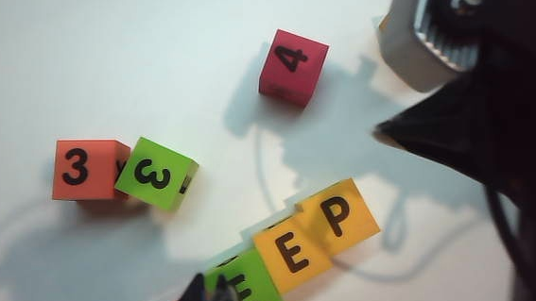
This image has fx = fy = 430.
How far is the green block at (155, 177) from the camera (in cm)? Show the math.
Real size ~ 4.7 cm
Edges: (145, 201), (168, 149)
Size in pixels = sqrt((168 - 145)**2 + (201 - 149)**2) = 57 px
Distance from the camera = focal length * real size / size in pixels = 430 * 4.7 / 57 = 35.5 cm
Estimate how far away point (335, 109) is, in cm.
43.1
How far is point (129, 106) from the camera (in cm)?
43.1
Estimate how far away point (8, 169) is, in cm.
41.7
